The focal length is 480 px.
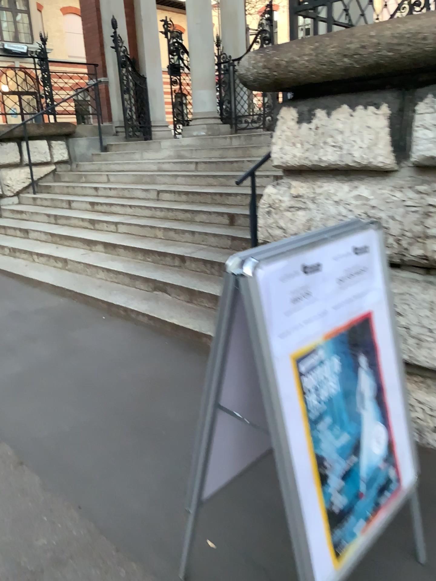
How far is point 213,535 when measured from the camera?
5.85 feet

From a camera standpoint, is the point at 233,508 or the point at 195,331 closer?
the point at 233,508

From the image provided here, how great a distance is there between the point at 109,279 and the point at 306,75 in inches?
112

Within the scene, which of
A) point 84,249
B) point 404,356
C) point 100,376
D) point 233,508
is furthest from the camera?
point 84,249

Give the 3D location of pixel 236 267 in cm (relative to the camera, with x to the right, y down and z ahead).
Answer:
(4, -4, 113)

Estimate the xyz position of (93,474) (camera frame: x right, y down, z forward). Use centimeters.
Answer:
(-55, 84, 213)

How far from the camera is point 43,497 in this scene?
2.02m

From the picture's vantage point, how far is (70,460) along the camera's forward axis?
2223mm

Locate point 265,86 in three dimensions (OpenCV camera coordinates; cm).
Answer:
(24, -98, 239)

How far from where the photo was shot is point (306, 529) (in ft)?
3.95

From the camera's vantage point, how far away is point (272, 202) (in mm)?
2584

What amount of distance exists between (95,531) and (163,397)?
969 mm

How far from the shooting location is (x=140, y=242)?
15.4 feet

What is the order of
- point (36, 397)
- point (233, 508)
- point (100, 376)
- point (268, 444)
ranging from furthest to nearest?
point (100, 376), point (36, 397), point (233, 508), point (268, 444)

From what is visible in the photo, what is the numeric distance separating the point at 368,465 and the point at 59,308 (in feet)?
10.5

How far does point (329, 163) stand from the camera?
7.59 feet

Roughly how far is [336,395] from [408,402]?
1133 millimetres

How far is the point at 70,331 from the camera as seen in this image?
3.65m

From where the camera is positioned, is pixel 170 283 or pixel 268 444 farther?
pixel 170 283

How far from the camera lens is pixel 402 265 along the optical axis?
7.17 feet

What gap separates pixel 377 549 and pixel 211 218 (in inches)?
134

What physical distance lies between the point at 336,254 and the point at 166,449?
146cm

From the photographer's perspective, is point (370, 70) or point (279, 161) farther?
point (279, 161)
